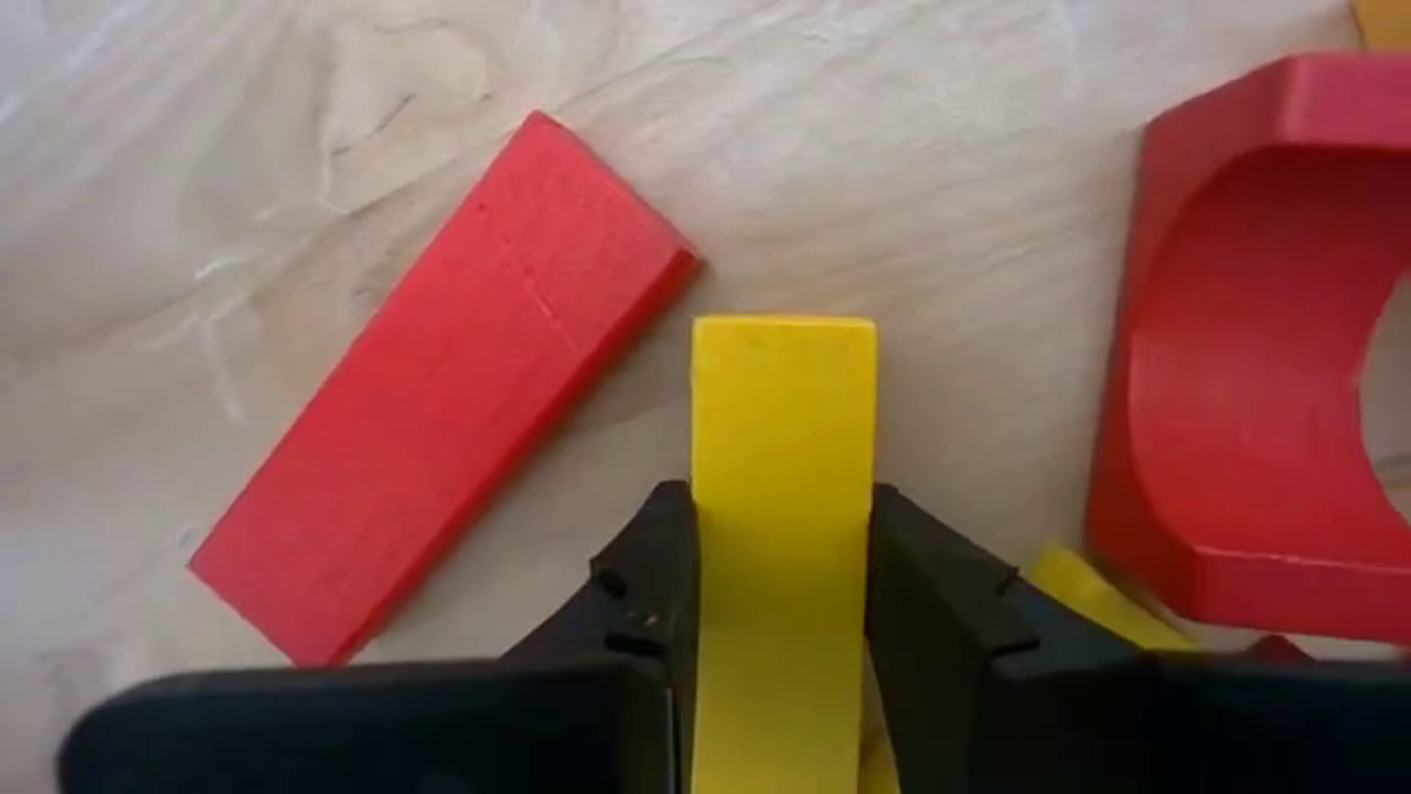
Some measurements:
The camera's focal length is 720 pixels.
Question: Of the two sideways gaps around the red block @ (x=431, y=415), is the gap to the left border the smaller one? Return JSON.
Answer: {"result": "yes"}

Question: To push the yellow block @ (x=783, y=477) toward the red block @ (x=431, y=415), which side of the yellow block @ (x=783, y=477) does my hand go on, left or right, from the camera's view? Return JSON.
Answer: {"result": "right"}

